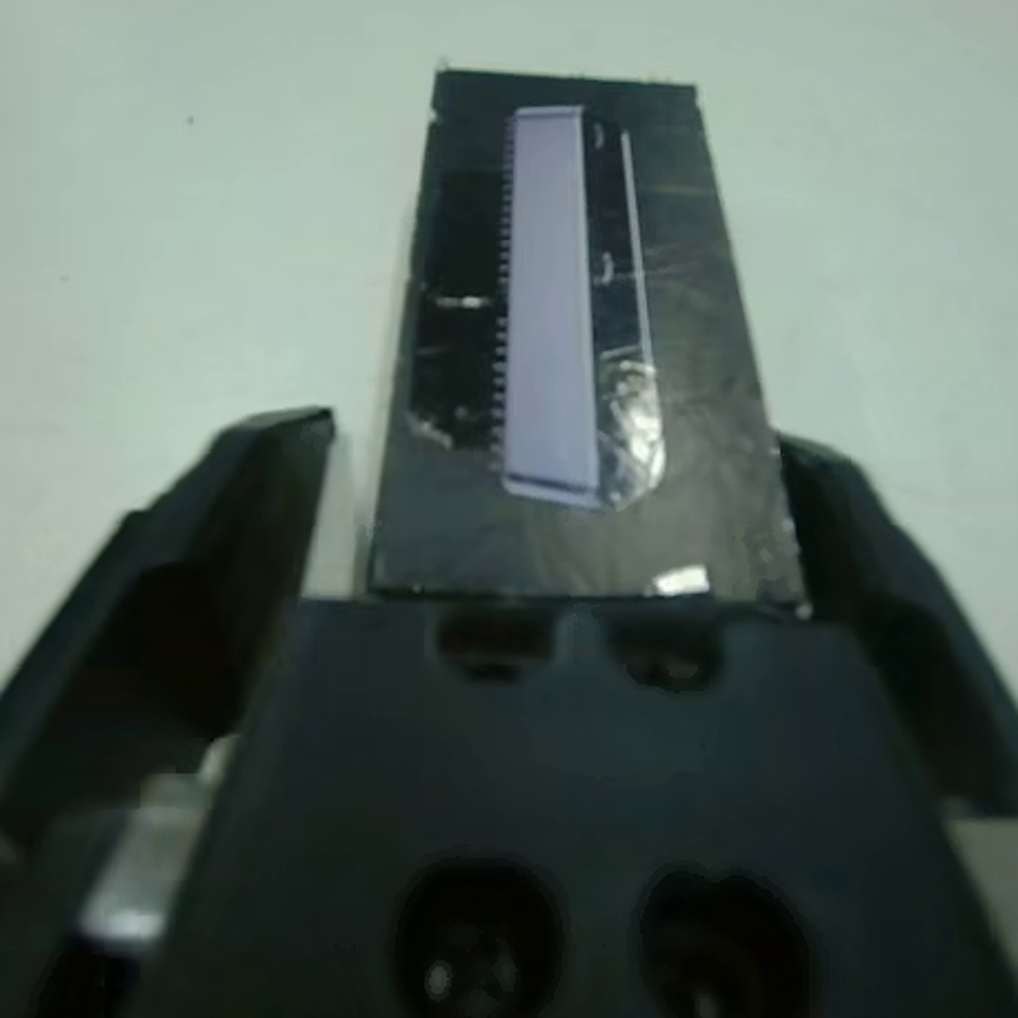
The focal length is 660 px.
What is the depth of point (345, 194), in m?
0.148
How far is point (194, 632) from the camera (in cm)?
7.3
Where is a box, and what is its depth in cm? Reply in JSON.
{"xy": [579, 445], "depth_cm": 8.4}
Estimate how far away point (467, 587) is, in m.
0.075
